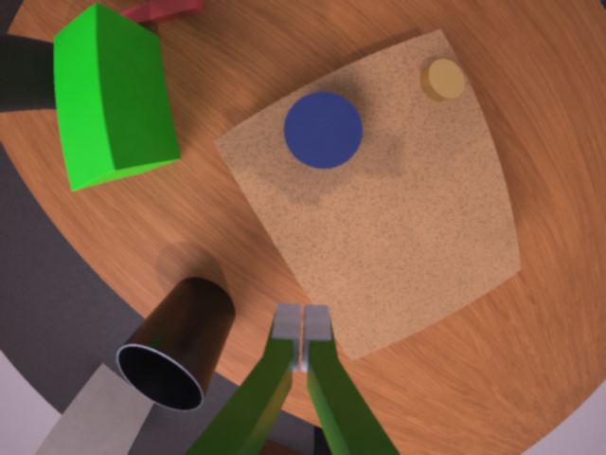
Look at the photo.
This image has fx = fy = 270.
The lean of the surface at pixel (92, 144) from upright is 90°.
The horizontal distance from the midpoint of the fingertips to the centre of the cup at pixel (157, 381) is 6 inches.
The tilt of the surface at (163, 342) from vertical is 0°.
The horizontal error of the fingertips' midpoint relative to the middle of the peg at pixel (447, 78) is 6 inches.
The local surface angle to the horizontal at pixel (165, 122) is 90°.
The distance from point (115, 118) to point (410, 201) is 8 inches.
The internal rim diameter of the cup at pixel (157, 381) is 3 inches.
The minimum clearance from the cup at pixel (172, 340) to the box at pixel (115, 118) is 5 inches.
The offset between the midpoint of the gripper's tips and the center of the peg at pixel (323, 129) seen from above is 3 inches.
